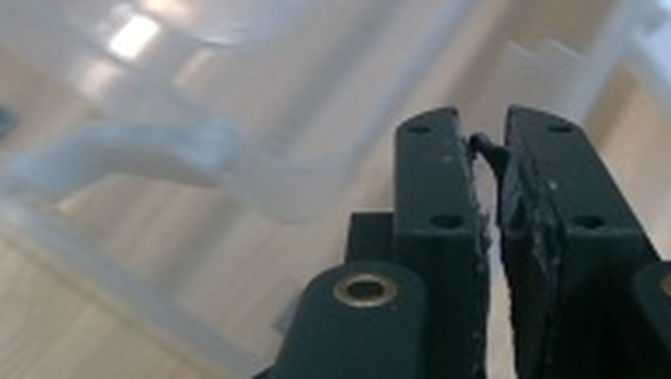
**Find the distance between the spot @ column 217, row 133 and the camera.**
26.5 cm or so.

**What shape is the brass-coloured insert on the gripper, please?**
Round, like a ring

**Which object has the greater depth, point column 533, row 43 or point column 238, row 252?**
Point column 533, row 43 is further away.

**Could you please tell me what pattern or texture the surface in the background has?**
Light wood grain

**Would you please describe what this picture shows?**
A black two-fingered gripper with worn inner pads is in front of blurry, clear plastic-looking items on a light wooden surface.

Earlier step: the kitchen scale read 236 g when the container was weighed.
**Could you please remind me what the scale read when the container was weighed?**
236 g

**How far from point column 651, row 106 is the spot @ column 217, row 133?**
16.7 cm

